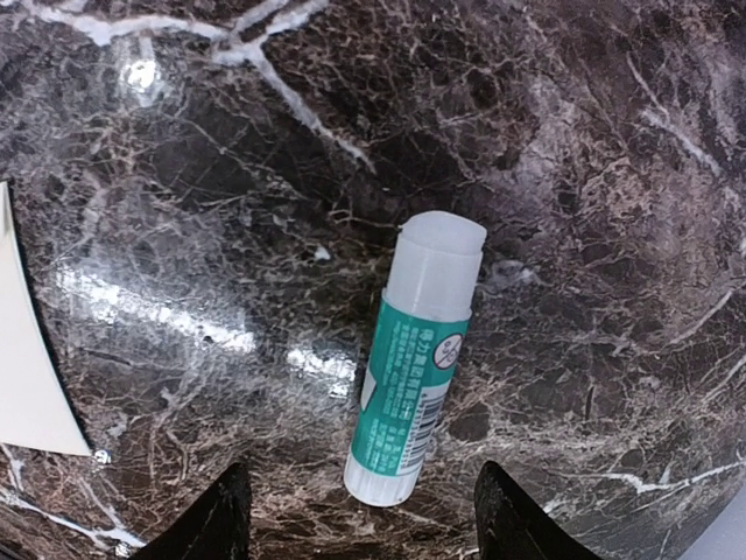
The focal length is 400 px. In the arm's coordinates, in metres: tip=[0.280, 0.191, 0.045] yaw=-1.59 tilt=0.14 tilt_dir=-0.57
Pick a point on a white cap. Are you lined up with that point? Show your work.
White cap: pixel (436, 263)
Spot straight below the gripper: (360, 449)
Error right in the image ≈ 0.017 m
Error up in the image ≈ 0.054 m
Image right, in the arm's axes = (cos(yaw), sin(yaw)) = (cos(-1.59), sin(-1.59)) = (-0.019, -1.000)
Image up, in the arm's axes = (-sin(yaw), cos(yaw)) = (1.000, -0.019)
Move = error right * image right + error up * image up = 0.017 * (-0.019, -1.000) + 0.054 * (1.000, -0.019) = (0.054, -0.018) m
New position = tip + move = (0.280, 0.191) + (0.054, -0.018) = (0.334, 0.173) m
Length of the move = sqrt(0.054^2 + (-0.018)^2) = 0.057 m
Lined up (within 0.02 m)? 0.057 >= 0.02, so no
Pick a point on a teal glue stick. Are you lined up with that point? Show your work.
Teal glue stick: pixel (426, 306)
Spot straight below the gripper: (360, 449)
Error right in the image ≈ 0.015 m
Error up in the image ≈ 0.044 m
Image right, in the arm's axes = (cos(yaw), sin(yaw)) = (cos(-1.59), sin(-1.59)) = (-0.019, -1.000)
Image up, in the arm's axes = (-sin(yaw), cos(yaw)) = (1.000, -0.019)
Move = error right * image right + error up * image up = 0.015 * (-0.019, -1.000) + 0.044 * (1.000, -0.019) = (0.044, -0.016) m
New position = tip + move = (0.280, 0.191) + (0.044, -0.016) = (0.324, 0.175) m
Length of the move = sqrt(0.044^2 + (-0.016)^2) = 0.047 m
Lined up (within 0.02 m)? 0.047 >= 0.02, so no
